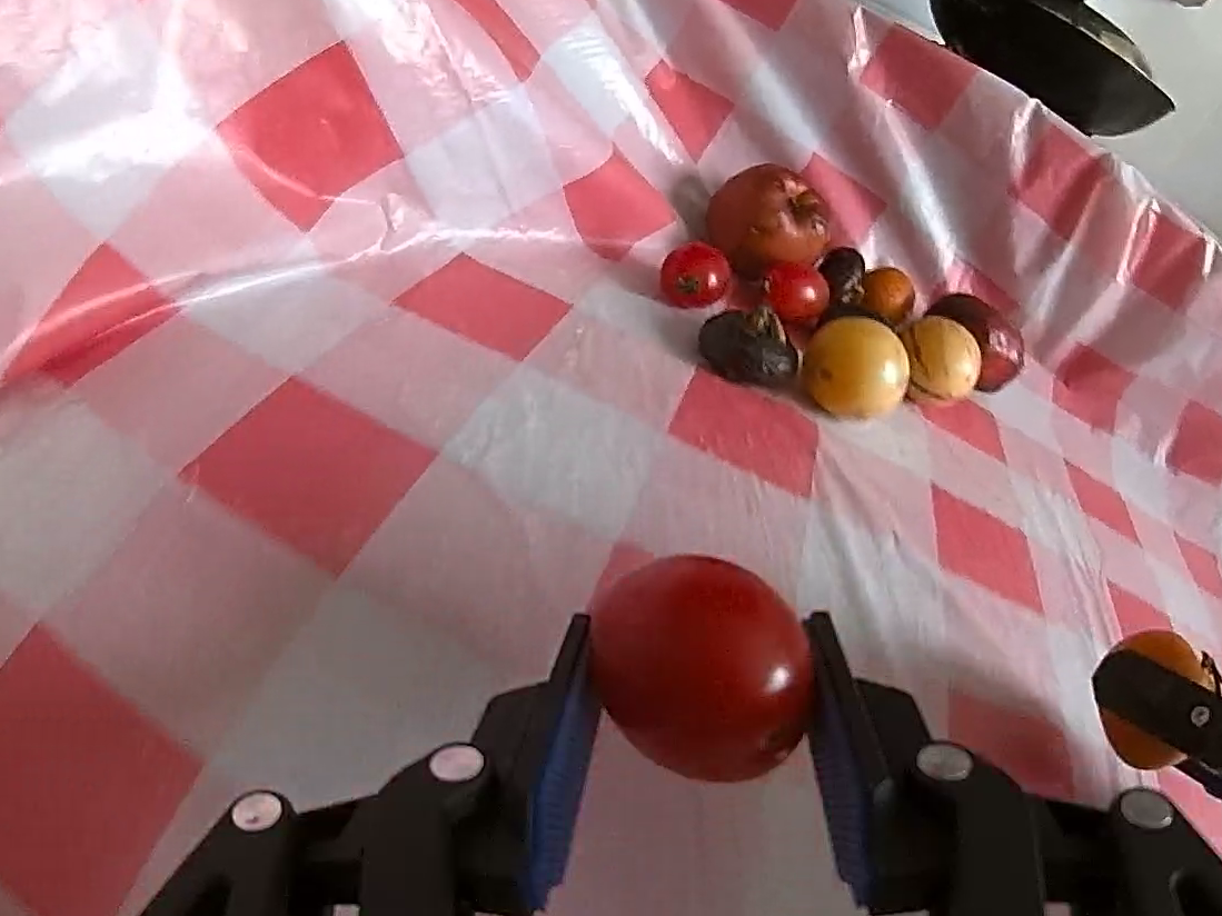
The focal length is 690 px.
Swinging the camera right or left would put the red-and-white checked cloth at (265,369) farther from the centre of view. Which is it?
Right.
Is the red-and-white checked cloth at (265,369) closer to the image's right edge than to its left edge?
No.
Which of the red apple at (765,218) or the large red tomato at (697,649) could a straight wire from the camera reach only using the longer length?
The red apple.
